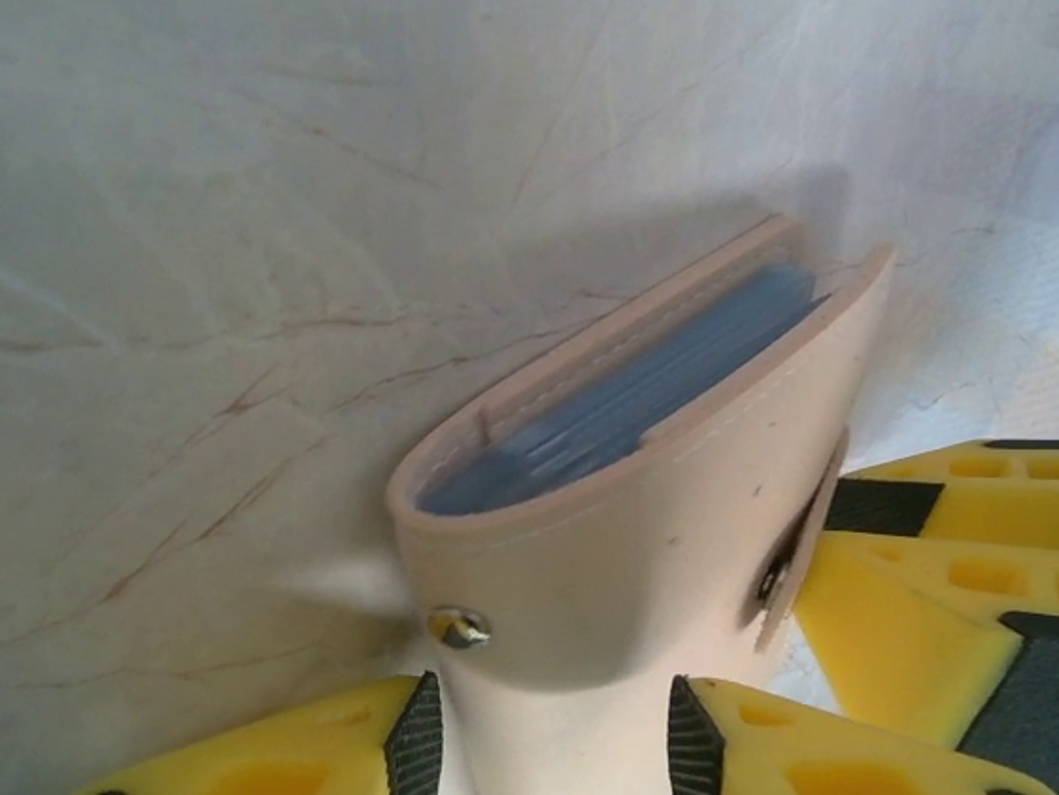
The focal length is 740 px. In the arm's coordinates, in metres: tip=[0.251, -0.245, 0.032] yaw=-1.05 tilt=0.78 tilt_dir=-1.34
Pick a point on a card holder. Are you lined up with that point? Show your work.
Card holder: at (650, 565)
Going straight down, the gripper lands at: (556, 715)
Gap right in the image ≈ 0.011 m
Gap up in the image ≈ 0.023 m
Image right, in the arm's axes = (cos(yaw), sin(yaw)) = (cos(-1.05), sin(-1.05)) = (0.498, -0.867)
Image up, in the arm's axes = (-sin(yaw), cos(yaw)) = (0.867, 0.498)
Move = gap right × image right + gap up × image up = 0.011 × (0.498, -0.867) + 0.023 × (0.867, 0.498) = (0.025, 0.002) m
Goal = tip + move = (0.251, -0.245) + (0.025, 0.002) = (0.276, -0.243) m
Length of the move = √(0.025² + 0.002²) = 0.025 m
Lined up (within 0.02 m)? 0.025 ≥ 0.02, so no
